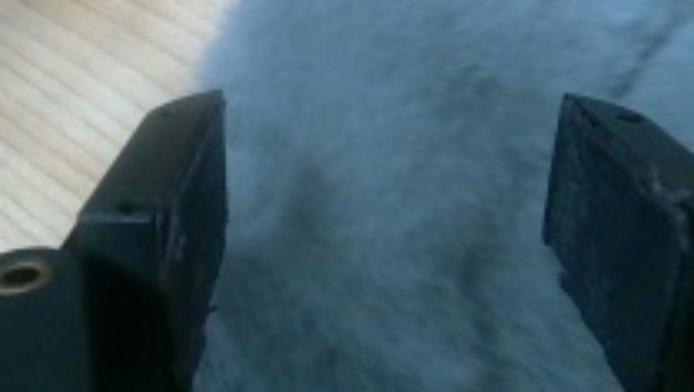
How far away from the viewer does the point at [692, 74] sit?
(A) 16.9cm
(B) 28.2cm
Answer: A
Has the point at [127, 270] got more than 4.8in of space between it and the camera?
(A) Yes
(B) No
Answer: B
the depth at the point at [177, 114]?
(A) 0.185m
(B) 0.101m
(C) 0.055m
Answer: B
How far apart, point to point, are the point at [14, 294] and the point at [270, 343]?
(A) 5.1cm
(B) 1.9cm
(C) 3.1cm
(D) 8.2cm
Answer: D
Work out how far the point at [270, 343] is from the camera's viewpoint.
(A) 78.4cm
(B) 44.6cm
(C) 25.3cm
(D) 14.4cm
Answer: D
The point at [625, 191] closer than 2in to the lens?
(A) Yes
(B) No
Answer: B
